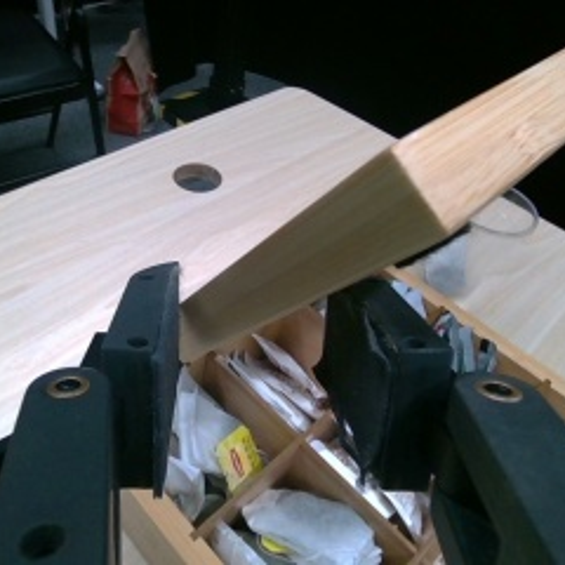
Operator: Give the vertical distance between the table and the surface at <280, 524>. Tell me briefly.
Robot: Its height is 6.6cm.
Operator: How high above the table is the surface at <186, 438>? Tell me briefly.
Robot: Its height is 7.4cm.
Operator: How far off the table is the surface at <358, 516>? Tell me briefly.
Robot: It's 6.8cm up.
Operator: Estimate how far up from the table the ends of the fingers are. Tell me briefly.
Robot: The tips are 21.9cm up.
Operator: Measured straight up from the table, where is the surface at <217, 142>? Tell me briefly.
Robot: Its height is 0.0cm.
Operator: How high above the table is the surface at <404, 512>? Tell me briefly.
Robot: It's 6.1cm up.
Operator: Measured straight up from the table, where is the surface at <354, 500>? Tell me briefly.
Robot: It's 7.1cm up.
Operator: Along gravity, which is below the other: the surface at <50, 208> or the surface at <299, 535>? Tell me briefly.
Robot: It's the surface at <50, 208>.
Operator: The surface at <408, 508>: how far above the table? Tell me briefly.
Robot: Its height is 6.2cm.
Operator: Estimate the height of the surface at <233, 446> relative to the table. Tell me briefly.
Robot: It's 6.4cm up.
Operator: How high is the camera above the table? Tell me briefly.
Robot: It's 30.5cm up.
